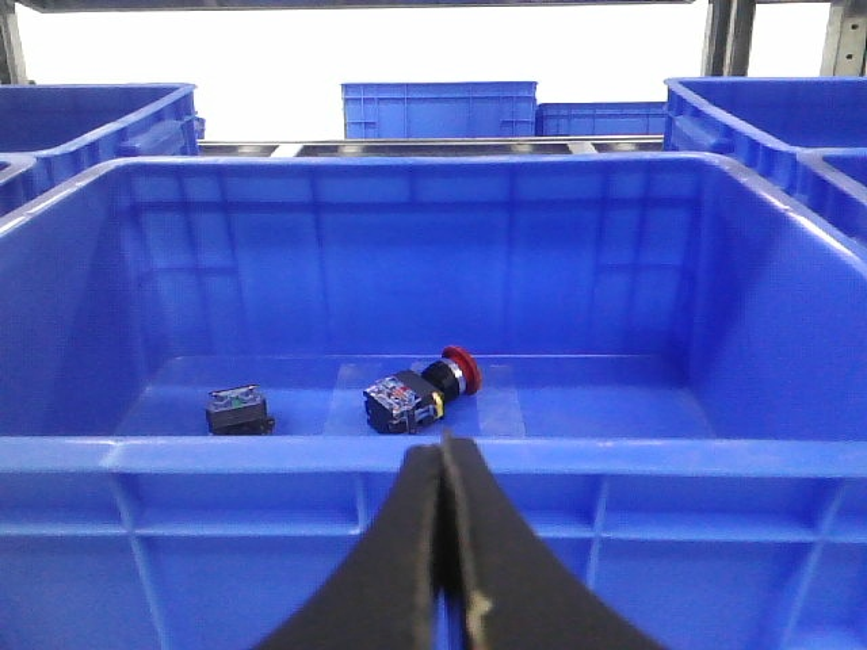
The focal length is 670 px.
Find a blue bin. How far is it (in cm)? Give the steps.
Position in the image: (482, 109)
Edges: (344, 111), (535, 109)
Span in pixels = √((535 − 344)² + (111 − 109)²) = 191 px
Physical span ≈ 42.8 cm
Distance from the camera = focal length × physical span / span in pixels = 670 × 42.8 / 191 = 150.1 cm
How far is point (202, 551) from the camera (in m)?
0.21
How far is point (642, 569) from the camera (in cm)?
20.7
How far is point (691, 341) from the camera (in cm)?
48.6
